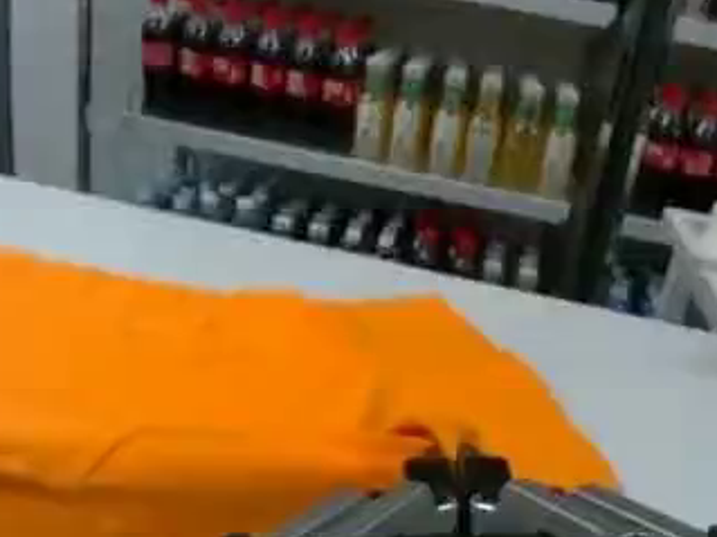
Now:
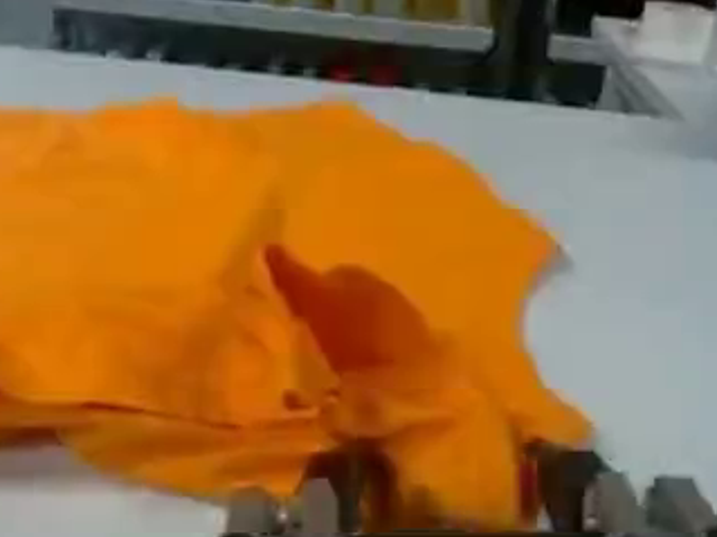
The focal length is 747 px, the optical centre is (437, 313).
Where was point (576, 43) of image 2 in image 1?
[647, 225]
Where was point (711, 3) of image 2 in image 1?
out of view
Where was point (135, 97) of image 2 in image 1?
[261, 275]
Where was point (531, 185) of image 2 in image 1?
[595, 402]
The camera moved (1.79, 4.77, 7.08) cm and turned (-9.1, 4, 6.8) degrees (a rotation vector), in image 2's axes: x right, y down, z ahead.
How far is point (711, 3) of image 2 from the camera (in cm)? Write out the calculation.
Match in image 1: out of view, so can't triangulate
Depth by eye ≈ 128.5 cm
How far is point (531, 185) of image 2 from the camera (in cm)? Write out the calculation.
Match in image 1: (595, 402)
Lens distortion: small
With the camera's turn undone = (595, 402) rotated by (9.1, -4, -6.8) degrees = (543, 267)
Parallax in y = 267 - 185 = 82 px
Pixels from centre = 267 - 313 = -46 px
Depth = (focal length * move down - pixels from centre * move ahead) / parallax = (747 * 4.77 - (-46) * 7.08) / 82 = (3563.19 - (-325.68)) / 82 = 3888.87 / 82 = 47.4 cm
